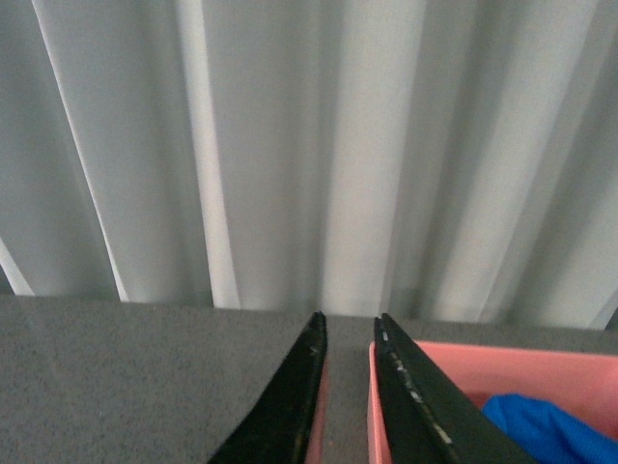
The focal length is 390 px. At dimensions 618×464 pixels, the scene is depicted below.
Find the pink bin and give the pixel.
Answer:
[502,360]

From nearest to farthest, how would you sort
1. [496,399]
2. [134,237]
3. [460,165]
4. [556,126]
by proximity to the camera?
[496,399]
[556,126]
[460,165]
[134,237]

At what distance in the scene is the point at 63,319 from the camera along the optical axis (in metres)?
0.528

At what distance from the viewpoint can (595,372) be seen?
36.9 cm

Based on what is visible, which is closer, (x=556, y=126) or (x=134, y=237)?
(x=556, y=126)

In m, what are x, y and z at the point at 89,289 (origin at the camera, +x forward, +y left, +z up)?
(0.605, 0.348, -0.084)

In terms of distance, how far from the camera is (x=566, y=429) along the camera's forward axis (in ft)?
1.033

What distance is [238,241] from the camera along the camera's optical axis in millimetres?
488

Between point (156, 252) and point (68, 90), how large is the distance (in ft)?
0.761

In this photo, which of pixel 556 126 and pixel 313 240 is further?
pixel 313 240

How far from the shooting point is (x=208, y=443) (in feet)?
1.266

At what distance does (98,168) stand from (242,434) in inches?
18.19

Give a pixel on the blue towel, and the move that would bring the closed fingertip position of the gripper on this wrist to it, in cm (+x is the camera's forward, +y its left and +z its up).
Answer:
[552, 431], offset (22.3, -19.9, -14.3)

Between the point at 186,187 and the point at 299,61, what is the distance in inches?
8.79

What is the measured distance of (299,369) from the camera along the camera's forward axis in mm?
76

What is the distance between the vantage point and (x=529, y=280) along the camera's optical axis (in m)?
0.564

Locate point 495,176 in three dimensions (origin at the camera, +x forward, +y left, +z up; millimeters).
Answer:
(428, -209, 67)

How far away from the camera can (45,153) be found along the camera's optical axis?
486 millimetres

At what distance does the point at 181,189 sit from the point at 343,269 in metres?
0.242
